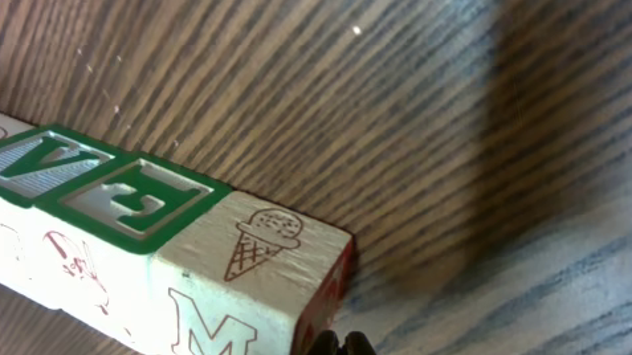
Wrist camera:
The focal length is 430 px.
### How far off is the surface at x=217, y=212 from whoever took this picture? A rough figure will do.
10 centimetres

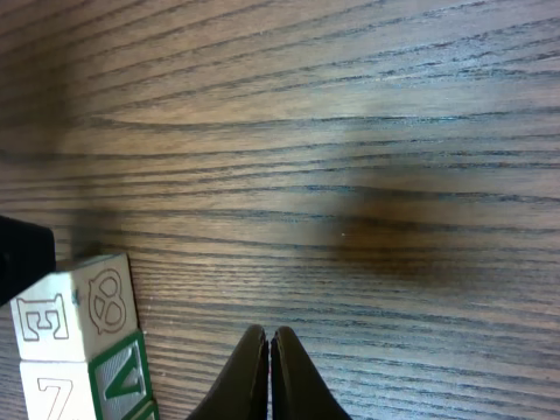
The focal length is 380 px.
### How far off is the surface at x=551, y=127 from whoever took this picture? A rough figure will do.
11 centimetres

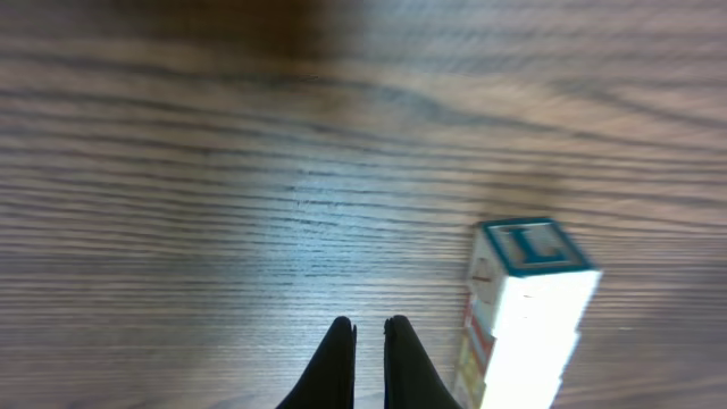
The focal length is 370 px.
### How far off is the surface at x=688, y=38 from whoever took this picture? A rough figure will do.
11 centimetres

